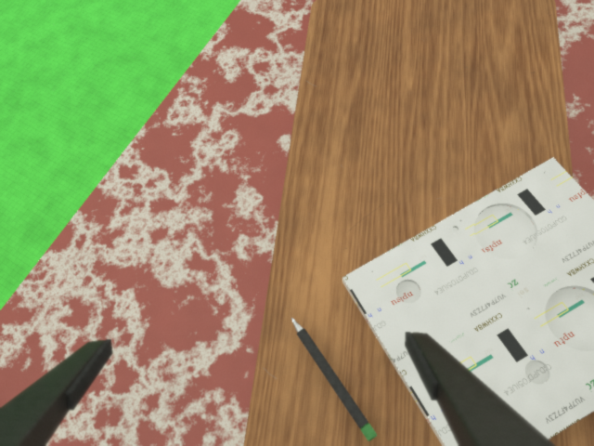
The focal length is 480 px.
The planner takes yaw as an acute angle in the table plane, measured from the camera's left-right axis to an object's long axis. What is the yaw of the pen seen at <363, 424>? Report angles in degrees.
56
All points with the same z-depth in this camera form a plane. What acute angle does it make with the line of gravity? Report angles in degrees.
66
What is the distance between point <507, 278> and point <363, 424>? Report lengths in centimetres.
16
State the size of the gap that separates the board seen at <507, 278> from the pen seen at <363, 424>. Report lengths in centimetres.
4
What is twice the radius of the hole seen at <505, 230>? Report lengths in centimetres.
5
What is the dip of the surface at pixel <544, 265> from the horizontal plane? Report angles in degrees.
0
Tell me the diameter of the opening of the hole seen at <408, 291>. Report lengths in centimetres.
2
